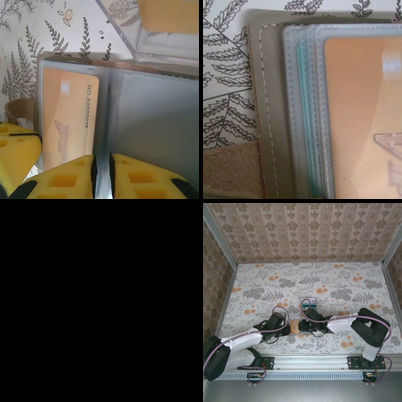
What's the spatial distance between the gold card located at (386, 129) and the teal card located at (306, 102)? In centimeters, please. No need to be exact. Number only. -> 3
The surface at (317, 3) — depth? In centimeters, please. No need to be exact. Number only. -> 10
What distance separates the gold card located at (386, 129) from the camera? In centimeters, please. No need to be exact. Number only. -> 10
What is the distance between the camera and the teal card located at (306, 102)? In centimeters, please. No need to be exact. Number only. -> 9
Camera distance of the surface at (262, 198)? In centimeters, please. No need to be exact. Number only. -> 9
The surface at (355, 185) — depth? In centimeters, please. No need to be exact. Number only. -> 9
